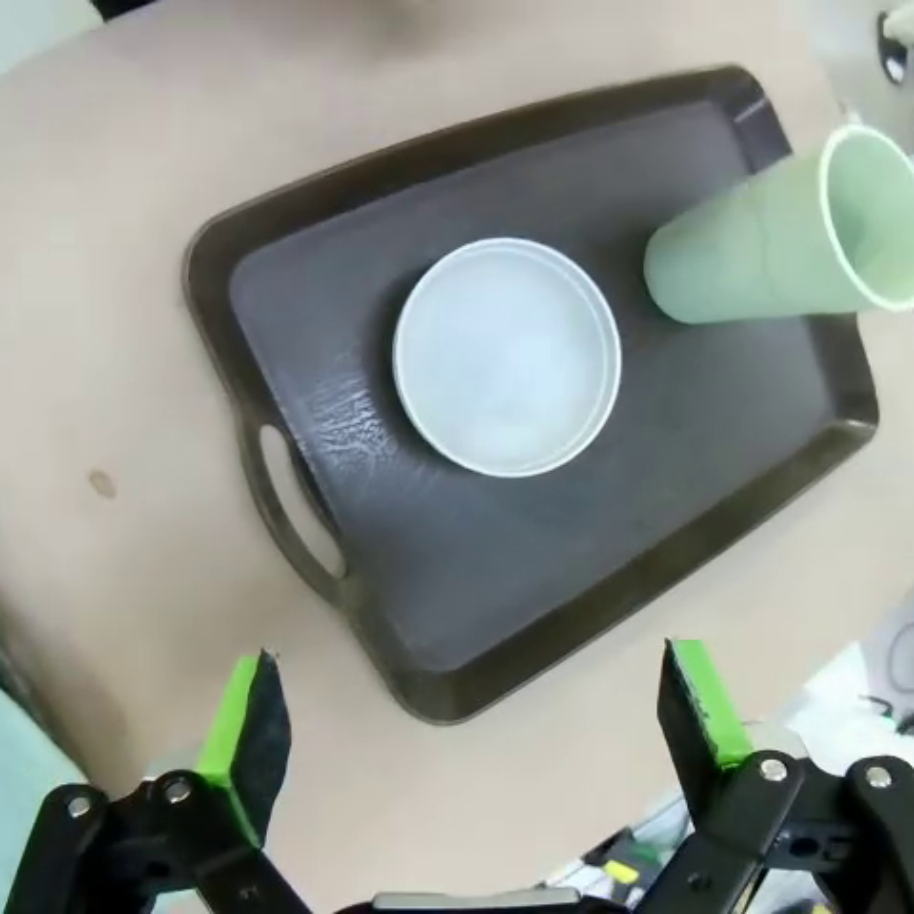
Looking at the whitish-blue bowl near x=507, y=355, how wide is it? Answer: roughly 11.4cm
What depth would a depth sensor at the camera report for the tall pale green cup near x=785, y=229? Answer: roughly 27.9cm
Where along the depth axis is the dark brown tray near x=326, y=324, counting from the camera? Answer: roughly 33.9cm
